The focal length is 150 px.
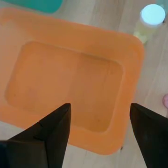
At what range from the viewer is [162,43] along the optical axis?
228 millimetres

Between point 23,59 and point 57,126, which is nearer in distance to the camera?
point 57,126

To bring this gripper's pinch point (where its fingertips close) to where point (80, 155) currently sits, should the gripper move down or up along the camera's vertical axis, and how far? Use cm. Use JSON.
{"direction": "down", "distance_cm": 8.0}

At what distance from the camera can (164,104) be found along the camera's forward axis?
209 millimetres

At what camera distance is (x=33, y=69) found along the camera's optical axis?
0.777 feet

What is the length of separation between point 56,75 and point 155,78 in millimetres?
147

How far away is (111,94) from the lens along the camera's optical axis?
22.0 cm

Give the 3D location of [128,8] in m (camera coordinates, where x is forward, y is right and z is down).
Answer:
(0.243, 0.071, -0.122)

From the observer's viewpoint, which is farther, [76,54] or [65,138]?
[76,54]

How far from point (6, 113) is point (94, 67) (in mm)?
149

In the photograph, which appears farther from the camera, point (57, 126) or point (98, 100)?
point (98, 100)

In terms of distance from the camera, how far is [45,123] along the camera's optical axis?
0.244 feet

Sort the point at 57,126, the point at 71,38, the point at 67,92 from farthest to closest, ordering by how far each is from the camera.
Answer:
the point at 67,92 → the point at 71,38 → the point at 57,126

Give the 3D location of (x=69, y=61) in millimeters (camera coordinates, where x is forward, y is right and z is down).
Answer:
(235, -23, -34)

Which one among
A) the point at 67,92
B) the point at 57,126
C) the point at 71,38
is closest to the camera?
the point at 57,126

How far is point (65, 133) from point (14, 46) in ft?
0.670

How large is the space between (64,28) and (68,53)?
0.185ft

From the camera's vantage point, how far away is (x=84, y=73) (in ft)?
0.752

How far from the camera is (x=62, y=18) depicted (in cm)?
24.9

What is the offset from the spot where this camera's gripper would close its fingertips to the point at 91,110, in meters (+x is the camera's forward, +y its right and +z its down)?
(0.109, -0.001, 0.019)

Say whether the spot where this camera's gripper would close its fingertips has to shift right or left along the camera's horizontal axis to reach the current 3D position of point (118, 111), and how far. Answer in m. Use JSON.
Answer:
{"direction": "right", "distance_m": 0.037}

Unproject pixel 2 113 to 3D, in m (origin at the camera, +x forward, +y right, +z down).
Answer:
(0.218, -0.118, 0.043)

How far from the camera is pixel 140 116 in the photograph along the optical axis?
8.7 centimetres

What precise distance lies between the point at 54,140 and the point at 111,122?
15.4 centimetres

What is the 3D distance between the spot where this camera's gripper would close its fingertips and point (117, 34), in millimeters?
95

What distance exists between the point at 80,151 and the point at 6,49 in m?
0.186

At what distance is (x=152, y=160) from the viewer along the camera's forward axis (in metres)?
0.075
